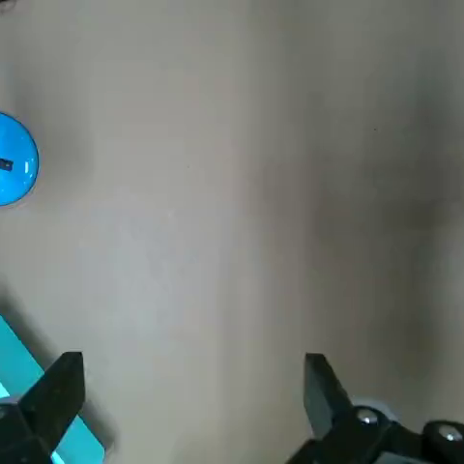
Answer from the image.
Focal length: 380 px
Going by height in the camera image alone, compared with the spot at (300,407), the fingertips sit higher.
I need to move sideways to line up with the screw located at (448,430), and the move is 6.5 centimetres right.
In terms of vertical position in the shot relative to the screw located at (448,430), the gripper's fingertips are further up.
